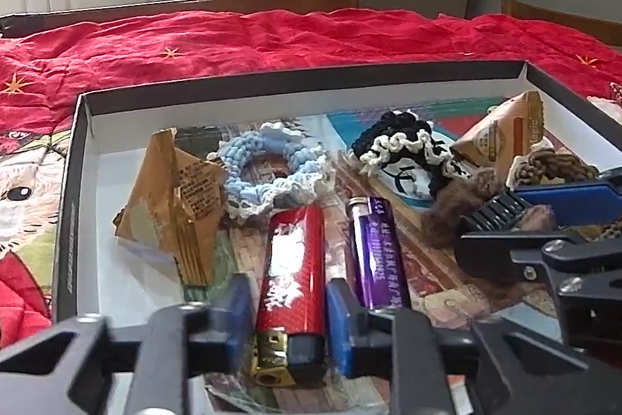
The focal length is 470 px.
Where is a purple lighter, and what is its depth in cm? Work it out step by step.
Pixel: (377, 255)
Edges: (353, 255), (400, 250)
Apparent size = √((400 − 353)² + (255 − 250)²) = 47 px
Physical size ≈ 2.0 cm
Depth = focal length × physical size ÷ apparent size = 470 × 2.0 ÷ 47 = 20.0 cm
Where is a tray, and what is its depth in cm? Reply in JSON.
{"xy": [81, 176], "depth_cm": 20.3}
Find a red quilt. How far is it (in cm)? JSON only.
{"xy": [235, 43], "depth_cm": 40.8}
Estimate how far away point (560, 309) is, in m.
0.114
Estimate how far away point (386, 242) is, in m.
0.192
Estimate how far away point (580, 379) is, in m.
0.062
